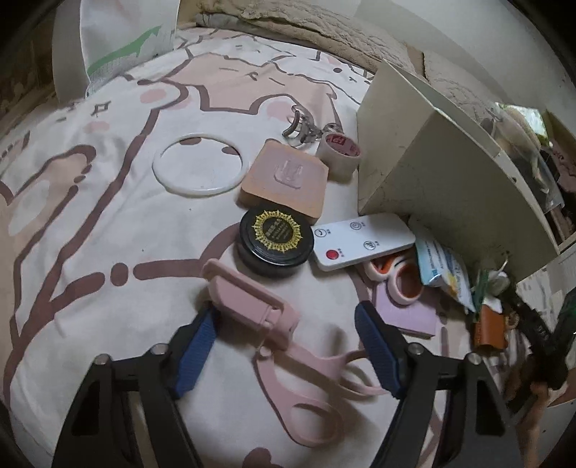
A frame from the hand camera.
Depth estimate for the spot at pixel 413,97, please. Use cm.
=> 11.9 centimeters
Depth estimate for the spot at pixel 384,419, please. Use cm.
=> 10.2 centimeters
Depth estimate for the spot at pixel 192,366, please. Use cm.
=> 7.4 centimeters
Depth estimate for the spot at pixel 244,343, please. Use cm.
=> 11.1 centimeters
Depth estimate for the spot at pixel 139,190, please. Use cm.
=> 13.4 centimeters
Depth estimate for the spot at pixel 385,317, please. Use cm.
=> 14.0 centimeters
